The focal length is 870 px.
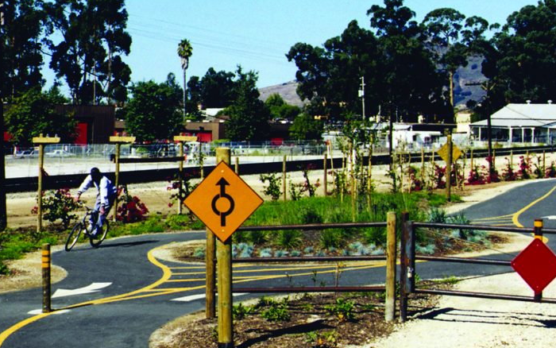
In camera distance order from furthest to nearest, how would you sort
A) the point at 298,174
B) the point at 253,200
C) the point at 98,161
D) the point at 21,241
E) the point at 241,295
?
1. the point at 98,161
2. the point at 298,174
3. the point at 21,241
4. the point at 241,295
5. the point at 253,200

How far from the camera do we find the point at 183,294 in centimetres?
1565

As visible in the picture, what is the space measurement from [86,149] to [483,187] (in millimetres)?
38449

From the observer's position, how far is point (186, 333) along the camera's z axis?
1167 centimetres

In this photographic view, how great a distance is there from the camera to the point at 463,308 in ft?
41.9

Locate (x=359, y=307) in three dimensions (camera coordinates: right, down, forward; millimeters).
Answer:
(1194, 1966, 12723)

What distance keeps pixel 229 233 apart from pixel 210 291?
2420 mm

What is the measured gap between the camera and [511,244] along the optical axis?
23.5 m

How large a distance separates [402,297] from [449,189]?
2699cm

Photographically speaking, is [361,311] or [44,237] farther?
[44,237]

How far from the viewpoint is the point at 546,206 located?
34.9m

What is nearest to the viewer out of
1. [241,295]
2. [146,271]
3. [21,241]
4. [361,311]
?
[361,311]

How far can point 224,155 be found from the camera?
34.9 ft

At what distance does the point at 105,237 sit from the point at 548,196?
2245cm

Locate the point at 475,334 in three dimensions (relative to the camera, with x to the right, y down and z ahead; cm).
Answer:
(252, 206, 1112)

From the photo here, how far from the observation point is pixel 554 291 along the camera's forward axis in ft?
46.2

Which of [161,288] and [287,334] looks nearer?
[287,334]

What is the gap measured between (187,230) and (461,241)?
9.31 metres

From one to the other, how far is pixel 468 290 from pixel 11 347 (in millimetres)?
7588

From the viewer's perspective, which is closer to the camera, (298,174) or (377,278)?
(377,278)

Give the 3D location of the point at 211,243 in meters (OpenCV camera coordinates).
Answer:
(-0.98, 1.03, 12.77)

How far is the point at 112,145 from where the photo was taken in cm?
7692

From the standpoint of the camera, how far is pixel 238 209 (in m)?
10.4
